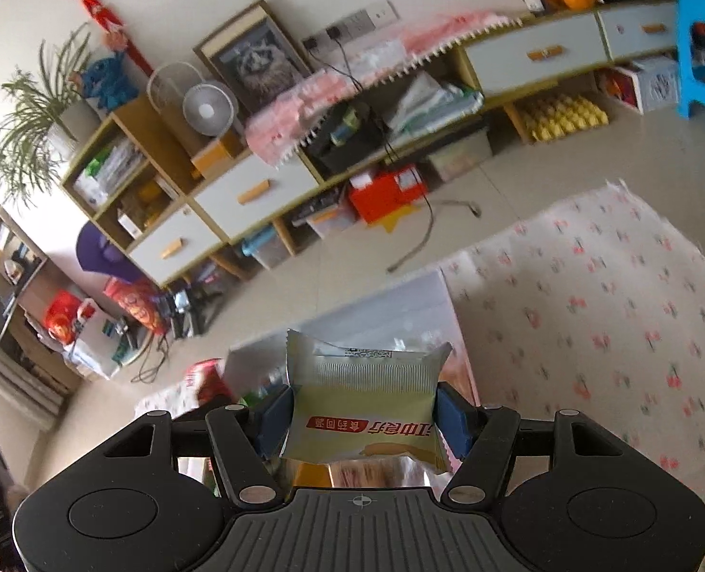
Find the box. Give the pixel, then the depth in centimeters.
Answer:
(386, 319), 34.6 centimeters

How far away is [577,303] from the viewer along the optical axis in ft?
0.844

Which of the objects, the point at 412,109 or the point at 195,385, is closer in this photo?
the point at 195,385

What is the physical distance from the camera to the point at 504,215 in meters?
0.837

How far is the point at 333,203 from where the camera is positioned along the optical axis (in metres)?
1.086

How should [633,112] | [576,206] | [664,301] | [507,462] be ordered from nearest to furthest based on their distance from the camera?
[507,462]
[664,301]
[576,206]
[633,112]

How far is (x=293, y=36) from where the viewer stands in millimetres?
947

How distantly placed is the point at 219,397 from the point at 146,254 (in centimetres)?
116.2

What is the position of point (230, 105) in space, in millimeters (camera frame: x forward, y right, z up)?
(950, -373, 558)

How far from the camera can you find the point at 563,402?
214 millimetres

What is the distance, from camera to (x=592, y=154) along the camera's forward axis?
0.805 m

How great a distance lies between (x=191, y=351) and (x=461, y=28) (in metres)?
1.365

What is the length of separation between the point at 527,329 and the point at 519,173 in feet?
2.645

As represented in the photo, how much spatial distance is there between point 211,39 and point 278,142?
0.489 m

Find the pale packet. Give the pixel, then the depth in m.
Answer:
(364, 405), 0.125 m

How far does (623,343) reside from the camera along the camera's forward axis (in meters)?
0.211

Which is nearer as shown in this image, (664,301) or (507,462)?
(507,462)

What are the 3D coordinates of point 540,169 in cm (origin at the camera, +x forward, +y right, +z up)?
(87.7, 52.9, 33.9)

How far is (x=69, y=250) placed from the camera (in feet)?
4.616
